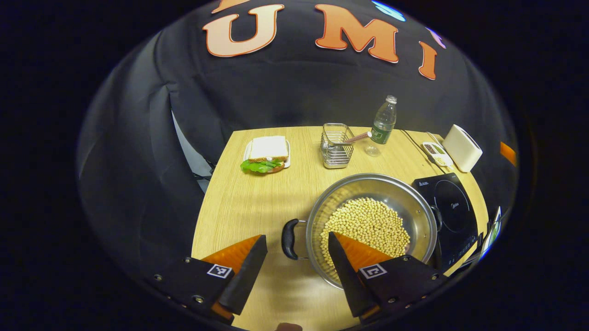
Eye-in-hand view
The spot at (297, 120) is at a depth of 612 millimeters.
Relative to the camera, the spot at (323, 165) sits at a depth of 416 millimeters.
When the spot at (351, 84) and the spot at (358, 211) are compared by camera distance, the farther is the spot at (351, 84).
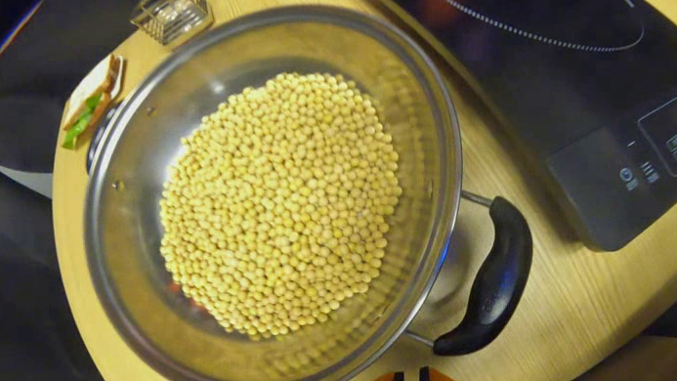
The spot at (465, 376) is at a depth of 154 millimeters.
Relative to the camera, the spot at (659, 161) sits at a depth of 112 millimeters.
When the spot at (507, 363) and the spot at (604, 139) are compared by camera distance, the farther is the spot at (507, 363).
